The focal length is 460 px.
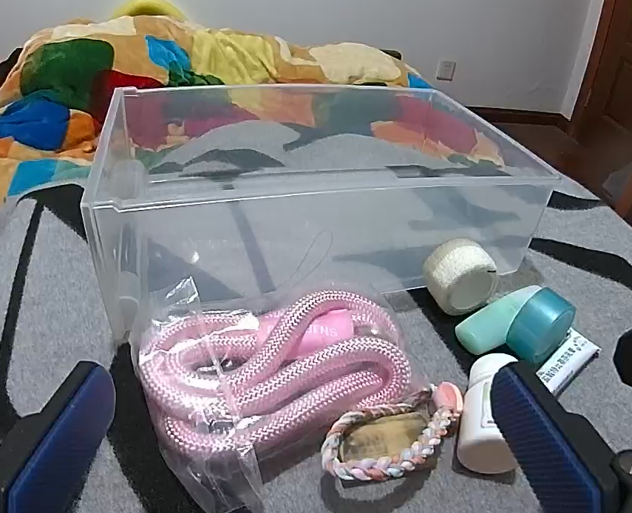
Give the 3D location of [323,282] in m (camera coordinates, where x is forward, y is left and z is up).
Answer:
(0.231, -0.004, -0.013)

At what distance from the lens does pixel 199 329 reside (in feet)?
0.609

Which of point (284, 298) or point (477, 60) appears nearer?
point (284, 298)

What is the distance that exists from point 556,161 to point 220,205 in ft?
7.106

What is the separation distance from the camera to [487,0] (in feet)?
5.718

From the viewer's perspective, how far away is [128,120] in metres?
0.291

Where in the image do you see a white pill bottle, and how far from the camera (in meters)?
(480, 424), 0.157 meters

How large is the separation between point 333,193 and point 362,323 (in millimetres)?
59

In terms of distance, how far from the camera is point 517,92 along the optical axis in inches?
84.09

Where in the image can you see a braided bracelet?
[384, 442]

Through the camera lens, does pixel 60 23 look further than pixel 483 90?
No

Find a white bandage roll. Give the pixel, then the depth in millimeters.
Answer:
[459,274], 225 millimeters

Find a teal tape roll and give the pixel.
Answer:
[539,324]

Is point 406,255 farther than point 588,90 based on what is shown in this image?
No

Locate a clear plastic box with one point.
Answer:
(303, 196)

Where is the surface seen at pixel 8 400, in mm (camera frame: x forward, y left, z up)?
(163, 138, -67)

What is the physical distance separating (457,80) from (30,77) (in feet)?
6.268

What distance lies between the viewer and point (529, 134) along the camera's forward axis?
7.014 ft

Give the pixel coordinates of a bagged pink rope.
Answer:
(273, 364)

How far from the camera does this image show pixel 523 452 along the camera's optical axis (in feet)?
0.291

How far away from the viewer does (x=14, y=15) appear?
1229 millimetres

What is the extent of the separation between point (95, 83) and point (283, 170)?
1.507 feet

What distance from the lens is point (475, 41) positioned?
187.7 cm
